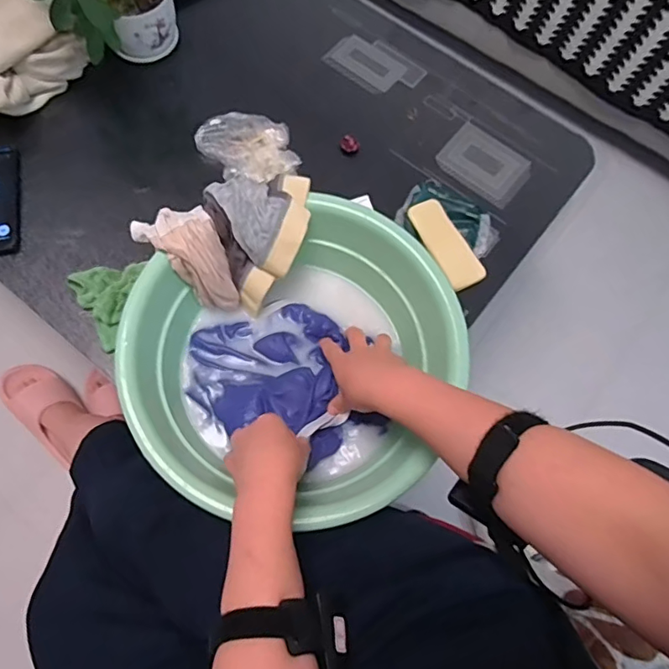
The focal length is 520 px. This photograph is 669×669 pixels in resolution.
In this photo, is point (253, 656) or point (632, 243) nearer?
point (253, 656)

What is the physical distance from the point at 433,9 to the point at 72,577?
4.425ft

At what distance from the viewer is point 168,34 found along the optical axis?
2.459ft

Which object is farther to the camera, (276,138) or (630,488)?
(276,138)

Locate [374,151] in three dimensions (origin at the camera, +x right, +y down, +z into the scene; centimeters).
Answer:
(5.3, -25.5, 75.1)

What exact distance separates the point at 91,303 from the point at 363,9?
0.624 meters

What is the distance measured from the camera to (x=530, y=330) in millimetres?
1570

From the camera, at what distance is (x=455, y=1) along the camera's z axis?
1.224 m

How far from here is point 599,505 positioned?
33.3 cm

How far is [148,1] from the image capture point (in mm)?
742

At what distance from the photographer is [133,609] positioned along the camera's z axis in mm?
501

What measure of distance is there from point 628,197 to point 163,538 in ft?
4.624

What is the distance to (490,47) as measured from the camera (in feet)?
4.174

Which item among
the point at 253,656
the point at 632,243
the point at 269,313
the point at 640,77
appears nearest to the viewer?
the point at 253,656

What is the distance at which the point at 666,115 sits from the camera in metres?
1.171

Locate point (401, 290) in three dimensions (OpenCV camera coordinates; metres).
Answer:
(0.073, -0.049, 0.602)

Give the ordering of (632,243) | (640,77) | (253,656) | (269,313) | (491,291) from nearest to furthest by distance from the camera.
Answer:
(253,656), (269,313), (491,291), (640,77), (632,243)

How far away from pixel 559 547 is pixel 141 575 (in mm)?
395

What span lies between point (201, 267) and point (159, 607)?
0.350m

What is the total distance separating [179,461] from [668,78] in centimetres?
118.3

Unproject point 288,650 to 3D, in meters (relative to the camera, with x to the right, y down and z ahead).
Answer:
(-0.032, 0.209, 0.332)

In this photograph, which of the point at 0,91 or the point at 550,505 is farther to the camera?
the point at 0,91

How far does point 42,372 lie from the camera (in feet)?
3.194
